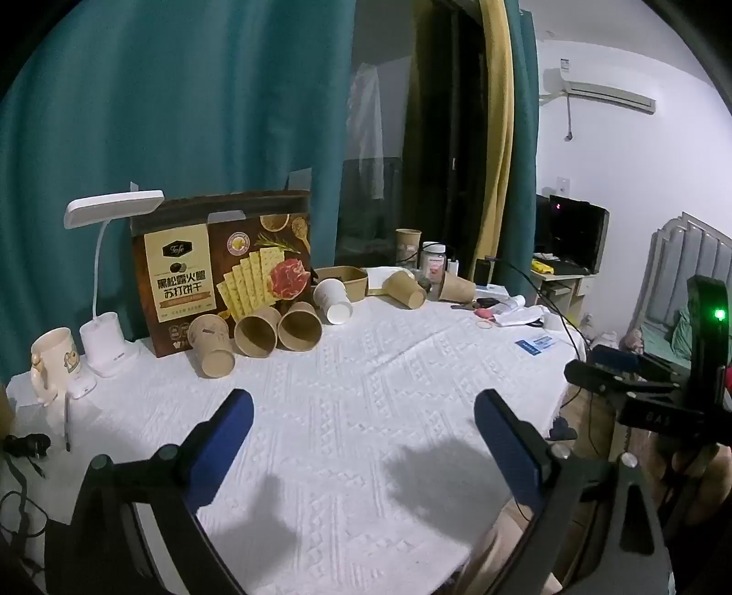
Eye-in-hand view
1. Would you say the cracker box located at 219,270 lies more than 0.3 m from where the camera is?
Yes
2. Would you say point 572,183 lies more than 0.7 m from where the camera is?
Yes
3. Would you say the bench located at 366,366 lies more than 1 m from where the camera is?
No
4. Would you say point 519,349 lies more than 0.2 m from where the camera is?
Yes
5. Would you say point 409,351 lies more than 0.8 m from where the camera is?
No
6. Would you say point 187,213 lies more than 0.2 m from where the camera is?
Yes
